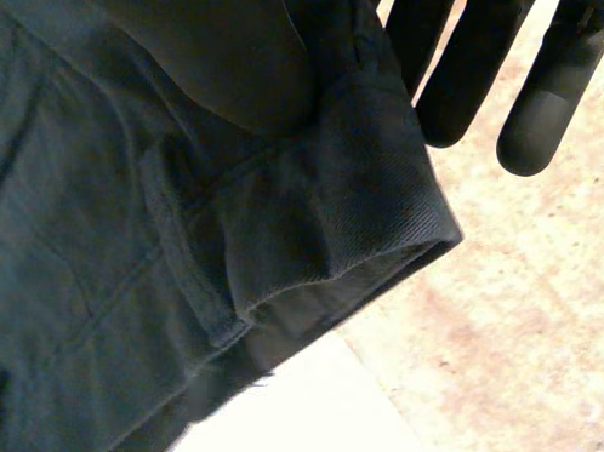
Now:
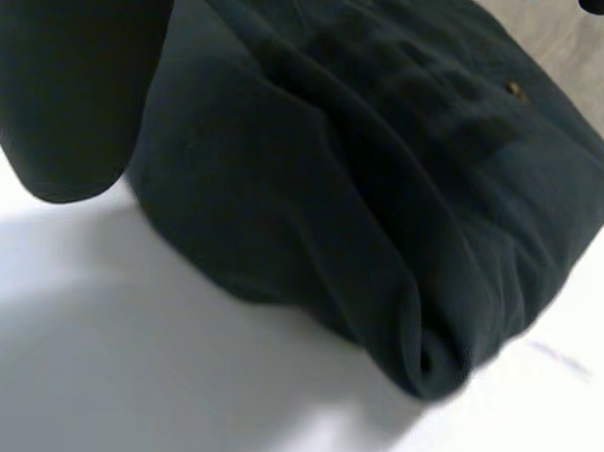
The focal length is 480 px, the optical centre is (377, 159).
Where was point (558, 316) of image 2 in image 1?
out of view
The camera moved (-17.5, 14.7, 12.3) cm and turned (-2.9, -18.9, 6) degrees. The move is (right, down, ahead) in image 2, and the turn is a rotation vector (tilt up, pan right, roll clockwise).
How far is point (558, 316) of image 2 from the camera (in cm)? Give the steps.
Same point in image 1: out of view, so can't triangulate
Depth by eye ≈ 23.4 cm
